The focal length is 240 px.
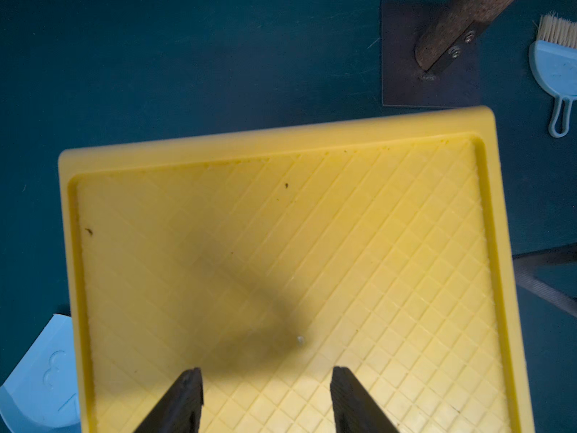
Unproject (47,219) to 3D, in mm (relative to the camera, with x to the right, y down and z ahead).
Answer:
(-324, 3, 297)

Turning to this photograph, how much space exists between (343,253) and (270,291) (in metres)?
0.039

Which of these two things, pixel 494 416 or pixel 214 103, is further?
pixel 214 103

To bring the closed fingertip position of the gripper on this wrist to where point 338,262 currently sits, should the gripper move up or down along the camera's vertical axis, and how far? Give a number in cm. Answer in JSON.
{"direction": "up", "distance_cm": 3.2}

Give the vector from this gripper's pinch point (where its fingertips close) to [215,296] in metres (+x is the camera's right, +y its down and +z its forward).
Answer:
(-0.028, -0.017, 0.020)

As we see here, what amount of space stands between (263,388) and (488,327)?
0.113m

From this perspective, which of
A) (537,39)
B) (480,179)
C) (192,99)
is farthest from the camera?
(537,39)

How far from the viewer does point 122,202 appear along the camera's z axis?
11.0 centimetres

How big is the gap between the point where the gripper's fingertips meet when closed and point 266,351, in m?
0.022

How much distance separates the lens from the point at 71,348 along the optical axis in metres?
0.283

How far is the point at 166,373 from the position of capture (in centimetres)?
10.9

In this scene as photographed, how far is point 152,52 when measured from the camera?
0.324 meters

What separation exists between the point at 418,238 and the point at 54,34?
49.1 centimetres

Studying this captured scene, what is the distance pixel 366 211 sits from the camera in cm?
12.2

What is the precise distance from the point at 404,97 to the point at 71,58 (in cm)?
46.2

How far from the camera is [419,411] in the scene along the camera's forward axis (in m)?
0.121

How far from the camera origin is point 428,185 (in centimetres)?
12.5

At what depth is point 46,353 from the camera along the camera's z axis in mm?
278

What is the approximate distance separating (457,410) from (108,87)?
0.458m

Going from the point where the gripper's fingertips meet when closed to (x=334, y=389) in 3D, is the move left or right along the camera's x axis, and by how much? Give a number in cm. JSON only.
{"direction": "right", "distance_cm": 2.4}

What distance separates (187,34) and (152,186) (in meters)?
0.321

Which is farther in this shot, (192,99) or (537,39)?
(537,39)

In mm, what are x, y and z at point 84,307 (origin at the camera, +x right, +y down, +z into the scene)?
(-98, 41, 107)

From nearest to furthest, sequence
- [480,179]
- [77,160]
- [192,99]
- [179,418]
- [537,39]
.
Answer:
[179,418] → [77,160] → [480,179] → [192,99] → [537,39]

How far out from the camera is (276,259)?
0.117 meters

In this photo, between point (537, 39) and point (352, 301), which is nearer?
point (352, 301)

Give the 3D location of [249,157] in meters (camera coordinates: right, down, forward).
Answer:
(-0.019, -0.026, 0.114)
